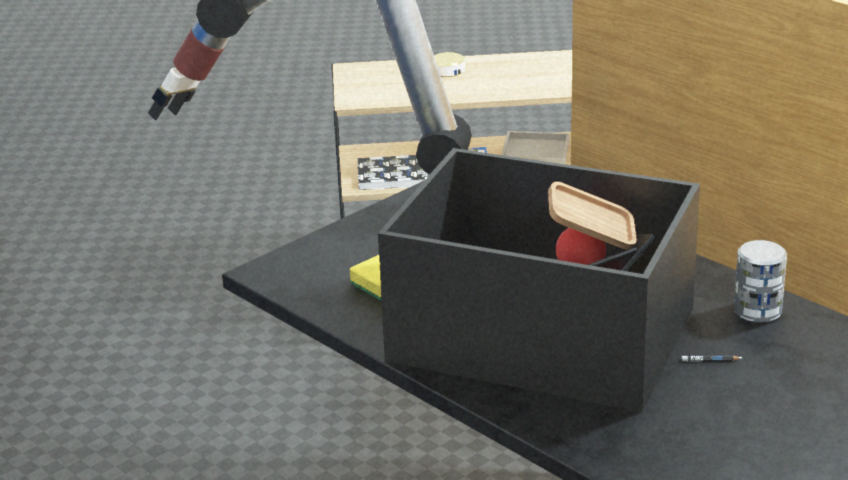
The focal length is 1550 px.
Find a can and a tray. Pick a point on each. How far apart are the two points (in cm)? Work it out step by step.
Can: pixel (760, 281), depth: about 236.2 cm
Tray: pixel (591, 215), depth: about 232.7 cm
Offset in the image plane: about 28.0 cm
Depth offset = 236.2 - 232.7 = 3.5 cm
Distance = sqrt(offset in the image plane^2 + depth offset^2) = sqrt(28.0^2 + 3.5^2) = 28.2 cm
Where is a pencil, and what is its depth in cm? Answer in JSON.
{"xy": [709, 358], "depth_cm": 231.0}
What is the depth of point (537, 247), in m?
2.495
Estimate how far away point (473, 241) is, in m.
2.537
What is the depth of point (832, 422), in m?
2.169
